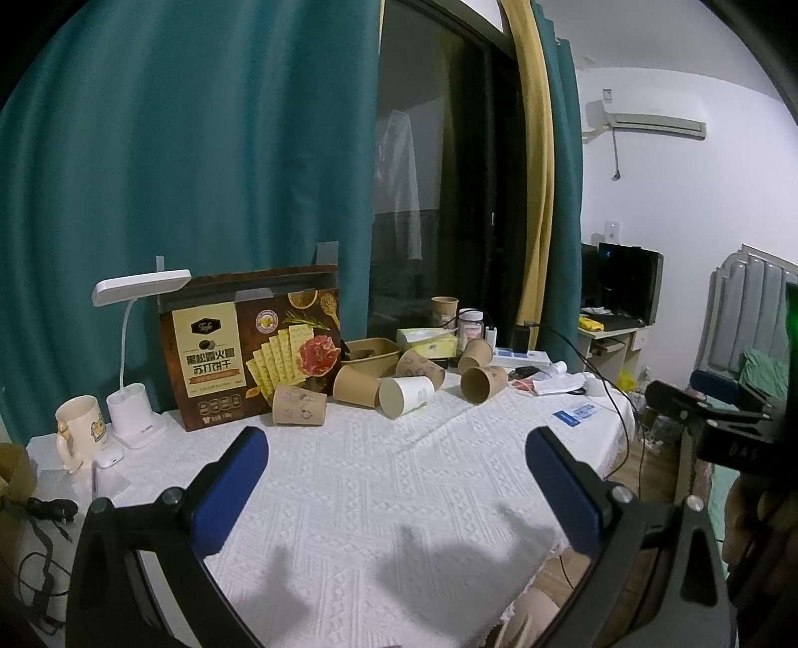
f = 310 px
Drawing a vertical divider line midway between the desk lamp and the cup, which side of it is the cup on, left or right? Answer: right
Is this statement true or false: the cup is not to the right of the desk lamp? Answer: false
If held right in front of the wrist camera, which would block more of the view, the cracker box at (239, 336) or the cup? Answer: the cracker box
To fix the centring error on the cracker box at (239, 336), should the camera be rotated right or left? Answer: left
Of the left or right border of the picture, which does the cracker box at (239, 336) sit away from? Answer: right
